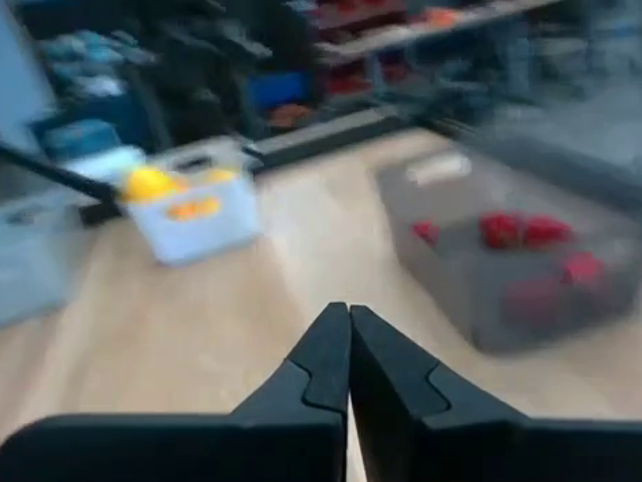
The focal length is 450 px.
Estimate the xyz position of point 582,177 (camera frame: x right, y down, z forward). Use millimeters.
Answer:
(193, -47, 330)

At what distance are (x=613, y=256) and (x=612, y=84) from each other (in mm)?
4083

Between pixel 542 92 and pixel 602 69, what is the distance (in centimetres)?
52.3

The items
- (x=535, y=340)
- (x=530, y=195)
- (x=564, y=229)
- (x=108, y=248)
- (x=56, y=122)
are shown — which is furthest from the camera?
(x=56, y=122)

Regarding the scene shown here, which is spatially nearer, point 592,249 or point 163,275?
point 592,249

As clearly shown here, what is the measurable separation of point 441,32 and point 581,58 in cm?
121.9

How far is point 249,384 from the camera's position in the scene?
31.1 centimetres

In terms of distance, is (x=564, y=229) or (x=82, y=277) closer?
(x=564, y=229)

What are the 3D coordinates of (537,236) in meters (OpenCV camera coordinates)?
(0.173, -0.004, 0.358)

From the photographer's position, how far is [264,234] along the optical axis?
1.708 feet

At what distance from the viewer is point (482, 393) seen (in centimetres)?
6.4

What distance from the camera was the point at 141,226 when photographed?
0.47 meters

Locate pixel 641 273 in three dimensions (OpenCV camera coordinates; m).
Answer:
(0.192, 0.019, 0.268)

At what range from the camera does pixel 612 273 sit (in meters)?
0.26

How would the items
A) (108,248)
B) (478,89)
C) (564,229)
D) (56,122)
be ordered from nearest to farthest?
(564,229) < (108,248) < (56,122) < (478,89)

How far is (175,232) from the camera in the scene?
482mm

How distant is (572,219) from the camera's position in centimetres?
35.4

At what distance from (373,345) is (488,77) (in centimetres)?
410.4

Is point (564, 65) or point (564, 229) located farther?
point (564, 65)

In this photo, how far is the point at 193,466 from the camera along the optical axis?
0.04 metres

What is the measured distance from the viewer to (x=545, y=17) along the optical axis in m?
3.54

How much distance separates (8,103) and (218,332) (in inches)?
207.18

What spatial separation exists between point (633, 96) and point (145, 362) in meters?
3.84
